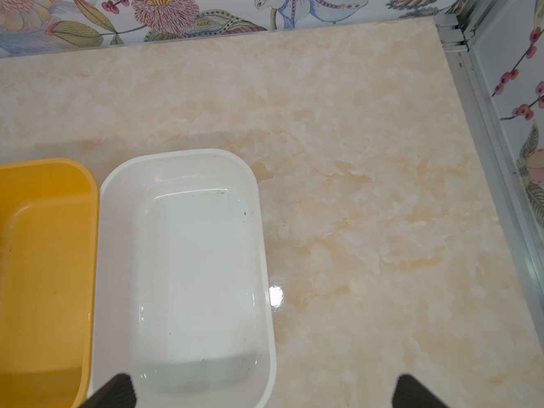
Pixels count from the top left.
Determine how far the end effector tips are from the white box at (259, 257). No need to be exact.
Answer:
About 17 cm.
